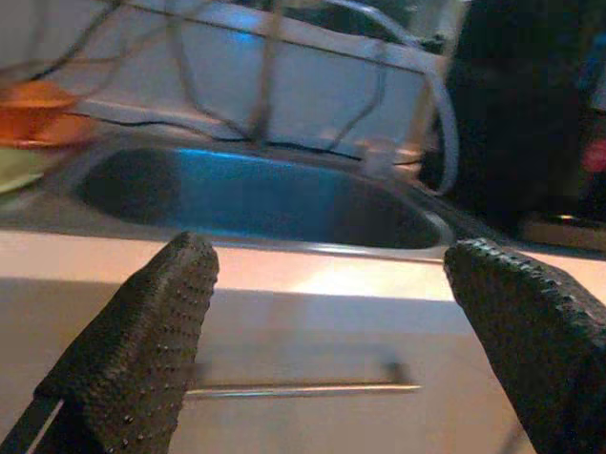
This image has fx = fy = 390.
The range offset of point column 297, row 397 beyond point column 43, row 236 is 0.049 m.
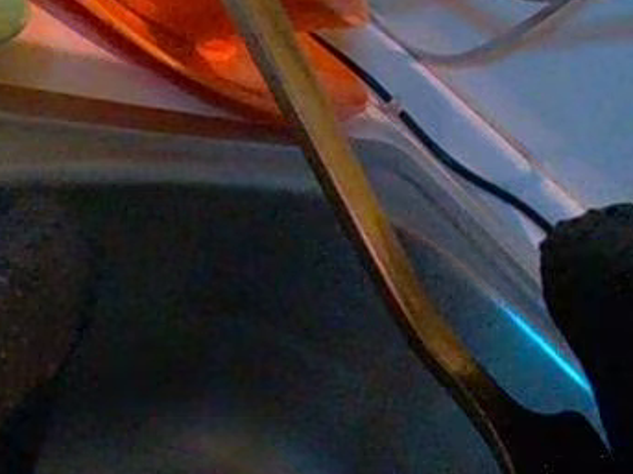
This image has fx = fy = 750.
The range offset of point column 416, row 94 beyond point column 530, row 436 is 0.390 m.
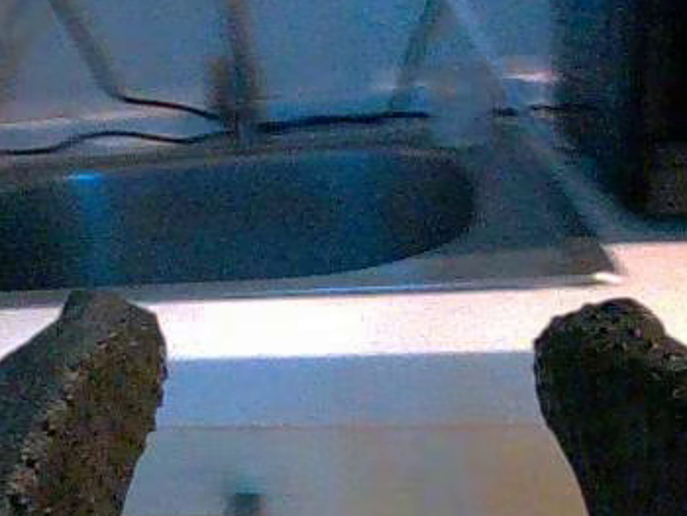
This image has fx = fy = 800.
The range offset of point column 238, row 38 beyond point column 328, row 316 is 0.405 m.
